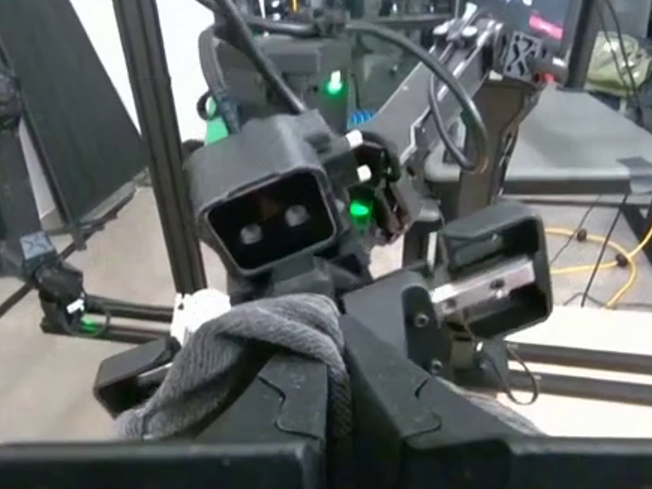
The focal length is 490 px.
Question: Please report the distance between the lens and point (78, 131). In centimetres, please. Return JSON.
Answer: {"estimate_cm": 295.0}

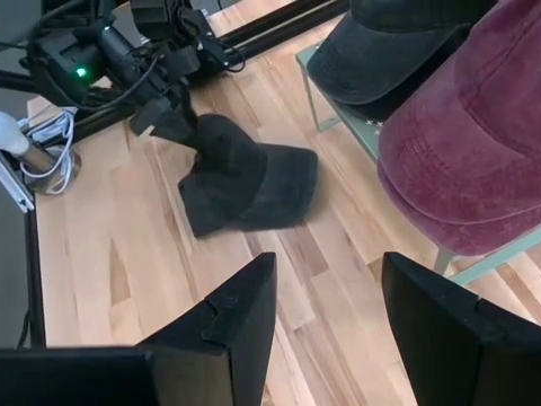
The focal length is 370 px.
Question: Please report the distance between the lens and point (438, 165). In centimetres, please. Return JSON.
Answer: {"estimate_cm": 26.5}

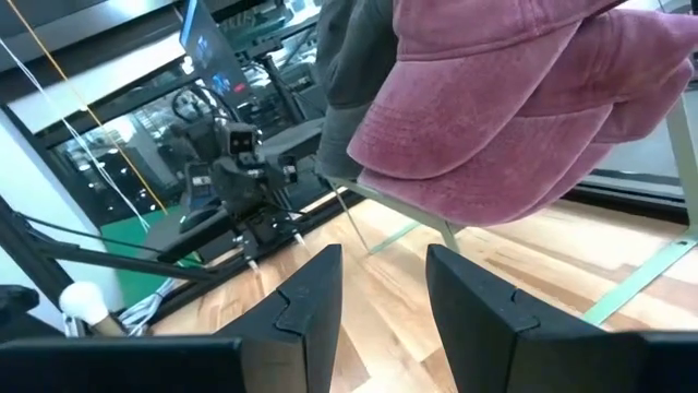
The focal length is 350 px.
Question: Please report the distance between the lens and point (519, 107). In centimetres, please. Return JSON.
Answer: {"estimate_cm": 20.8}

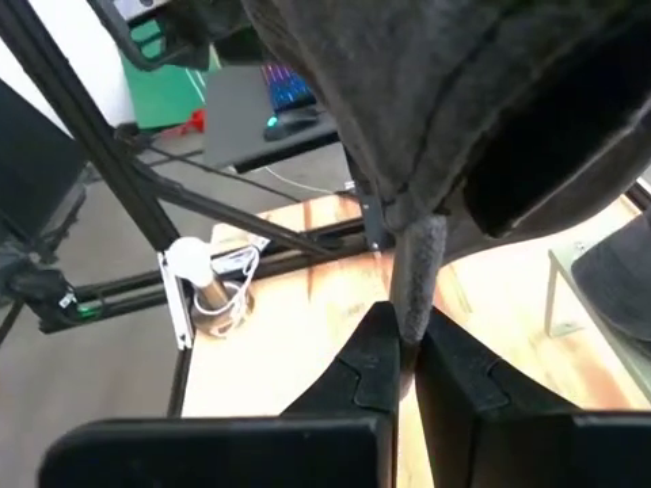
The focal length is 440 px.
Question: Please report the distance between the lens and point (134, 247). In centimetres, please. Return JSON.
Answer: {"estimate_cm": 259.7}

